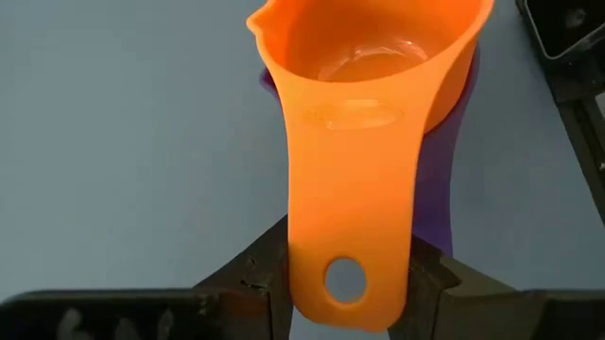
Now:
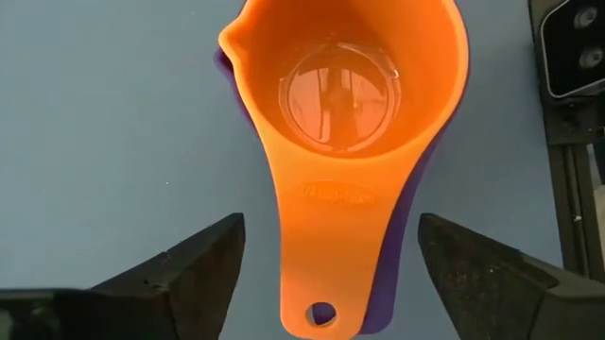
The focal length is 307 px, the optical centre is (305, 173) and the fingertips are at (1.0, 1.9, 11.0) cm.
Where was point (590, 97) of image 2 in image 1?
[585, 53]
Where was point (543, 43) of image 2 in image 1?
[529, 14]
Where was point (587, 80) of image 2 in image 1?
[578, 37]
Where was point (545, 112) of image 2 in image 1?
[547, 75]
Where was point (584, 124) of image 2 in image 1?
[587, 78]
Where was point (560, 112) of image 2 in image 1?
[561, 72]
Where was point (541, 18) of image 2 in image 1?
out of view
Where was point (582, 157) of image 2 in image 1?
[593, 109]
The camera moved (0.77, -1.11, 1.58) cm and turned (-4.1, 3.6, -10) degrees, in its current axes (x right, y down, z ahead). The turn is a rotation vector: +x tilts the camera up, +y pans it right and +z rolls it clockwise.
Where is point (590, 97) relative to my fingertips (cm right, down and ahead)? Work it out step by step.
Same point in image 1: (585, 53)
Lens distortion: small
Corrected for the turn = (585, 53) rotated by (4.1, -3.6, 10) degrees = (575, 82)
Disparity in x = 575 - 590 = -15 px
Pixels from centre = 575 - 305 = 270 px
Depth = (focal length * move right - pixels from centre * move ahead) / disparity = (307 * 0.77 - 270 * 1.58) / (-15) = (236.39 - 426.6) / (-15) = -190.21 / (-15) = 12.7 cm
Right of the camera = (x - centre x) * depth / focal length = (590 - 305) * 12.7 / 307 = 11.8 cm
Down from the camera = (y - centre y) * depth / focal length = (97 - 173) * 12.7 / 307 = -3.1 cm
Offset = (right, down, depth) - fingertips = (11.8, -3.1, 12.7) - (1.0, 1.9, 11.0) = (10.8, -5.0, 1.7) cm
Is that point where the fingertips would close? no
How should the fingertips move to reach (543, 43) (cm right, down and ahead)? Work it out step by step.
Same point in image 1: (529, 14)
Lens distortion: small, but the point shifts too little to triangulate reliably
Depth: about 13.8 cm
Right of the camera = (x - centre x) * depth / focal length = (543 - 305) * 13.8 / 307 = 10.7 cm
Down from the camera = (y - centre y) * depth / focal length = (43 - 173) * 13.8 / 307 = -5.8 cm
Offset = (right, down, depth) - fingertips = (10.7, -5.8, 13.8) - (1.0, 1.9, 11.0) = (9.7, -7.7, 2.8) cm
Is that point where the fingertips would close? no
